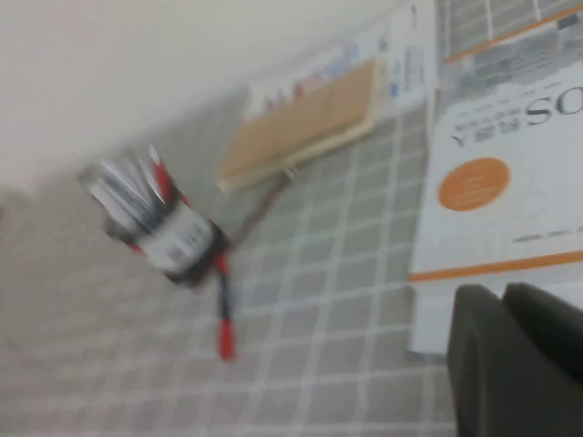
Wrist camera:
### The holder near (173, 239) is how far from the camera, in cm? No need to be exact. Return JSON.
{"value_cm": 55}

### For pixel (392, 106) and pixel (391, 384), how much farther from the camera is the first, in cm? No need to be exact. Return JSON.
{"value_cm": 17}

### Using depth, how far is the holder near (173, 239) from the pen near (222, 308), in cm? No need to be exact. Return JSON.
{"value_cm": 9}

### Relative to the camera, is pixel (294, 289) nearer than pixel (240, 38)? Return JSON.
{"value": true}

